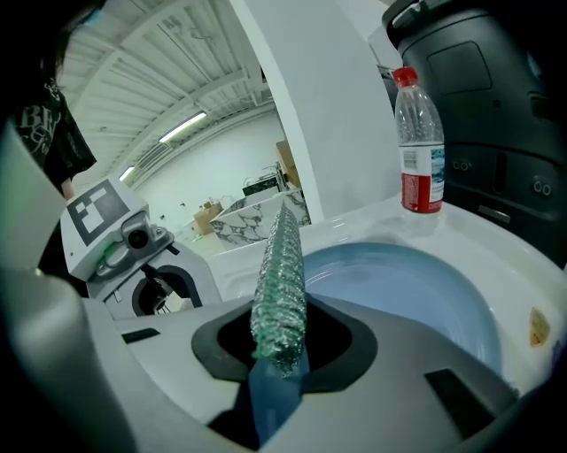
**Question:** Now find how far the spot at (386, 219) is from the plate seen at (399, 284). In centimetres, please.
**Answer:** 12.8 cm.

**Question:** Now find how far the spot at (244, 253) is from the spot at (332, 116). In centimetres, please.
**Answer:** 33.4 cm.

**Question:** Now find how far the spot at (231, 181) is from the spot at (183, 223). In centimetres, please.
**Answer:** 232.4 cm.

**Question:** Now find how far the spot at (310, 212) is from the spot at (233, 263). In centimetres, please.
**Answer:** 33.8 cm.

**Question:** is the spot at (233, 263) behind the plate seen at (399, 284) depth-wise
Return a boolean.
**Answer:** True

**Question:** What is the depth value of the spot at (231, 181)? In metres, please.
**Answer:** 3.550 m.

